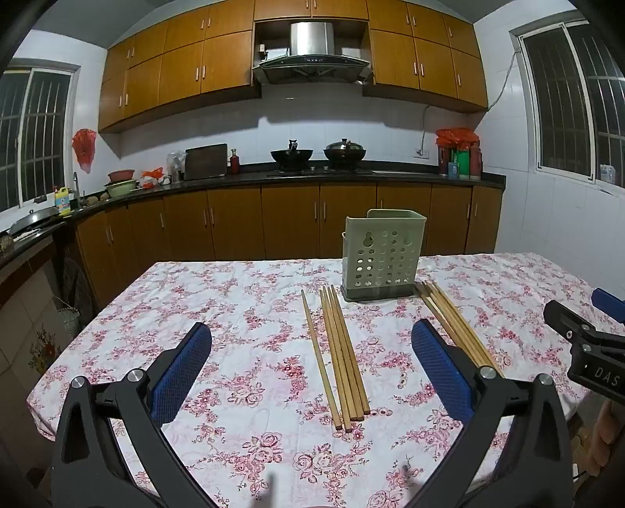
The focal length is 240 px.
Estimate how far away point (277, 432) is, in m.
0.18
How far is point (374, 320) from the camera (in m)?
0.35
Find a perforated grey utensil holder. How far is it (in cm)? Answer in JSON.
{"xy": [381, 244], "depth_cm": 37.2}
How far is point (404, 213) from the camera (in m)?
0.41
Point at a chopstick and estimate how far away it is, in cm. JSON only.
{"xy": [311, 327], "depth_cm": 34.1}
